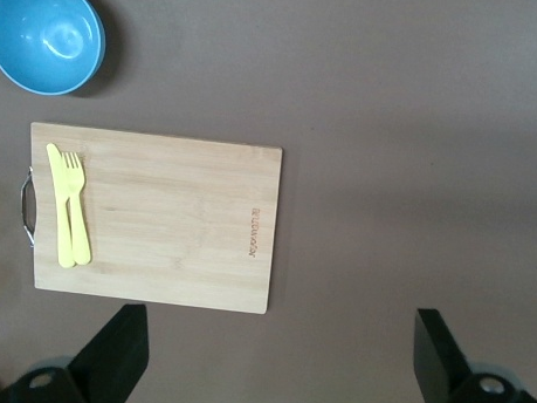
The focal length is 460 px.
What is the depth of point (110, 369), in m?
0.125
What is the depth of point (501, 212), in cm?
62.3
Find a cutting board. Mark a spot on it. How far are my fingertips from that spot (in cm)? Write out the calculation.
Where the fingertips would meet: at (281, 333), depth ≈ 16.4 cm
Cutting board: at (180, 209), depth ≈ 61.1 cm
Ahead = object depth - fingertip depth = 61.1 - 16.4 = 44.7 cm
Right of the fingertips ≈ -16.4 cm
Down from the fingertips ≈ 0.1 cm
Straight-line distance = √(ahead² + right² + down²) = √(44.7² + (-16.4)² + 0.1²) = 47.6 cm
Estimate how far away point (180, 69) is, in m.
0.585
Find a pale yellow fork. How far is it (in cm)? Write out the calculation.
Location: (74, 168)
Opposite edges: (72, 153), (83, 263)
Size in pixels = √((83 - 72)² + (263 - 153)²) = 111 px
Real size ≈ 15.4 cm
Depth = focal length · real size / size in pixels = 460 · 15.4 / 111 = 63.8 cm
